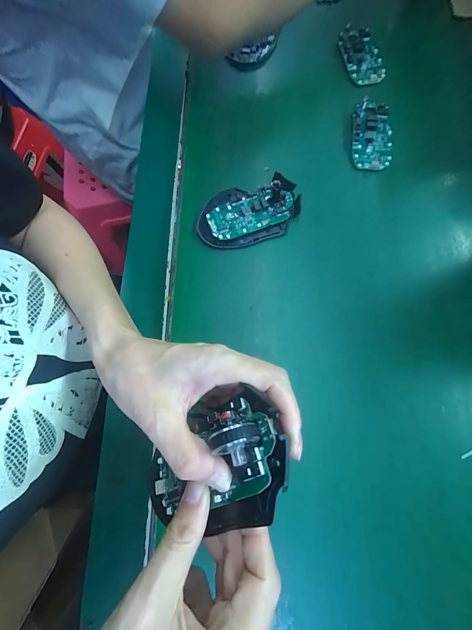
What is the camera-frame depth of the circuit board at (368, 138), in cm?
30.9
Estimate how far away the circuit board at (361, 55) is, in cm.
34.4
